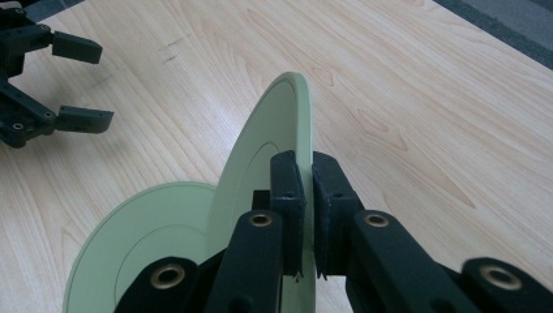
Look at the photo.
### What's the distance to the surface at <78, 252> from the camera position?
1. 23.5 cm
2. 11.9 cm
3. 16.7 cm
1.

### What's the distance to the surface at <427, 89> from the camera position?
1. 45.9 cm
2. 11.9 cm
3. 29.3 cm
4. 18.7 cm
3.

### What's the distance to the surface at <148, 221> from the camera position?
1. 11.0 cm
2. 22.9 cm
2.

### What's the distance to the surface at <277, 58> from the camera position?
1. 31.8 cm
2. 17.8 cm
1.

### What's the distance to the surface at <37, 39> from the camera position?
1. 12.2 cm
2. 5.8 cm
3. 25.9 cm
3.

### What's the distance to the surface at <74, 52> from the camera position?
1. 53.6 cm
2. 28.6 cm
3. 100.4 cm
2.

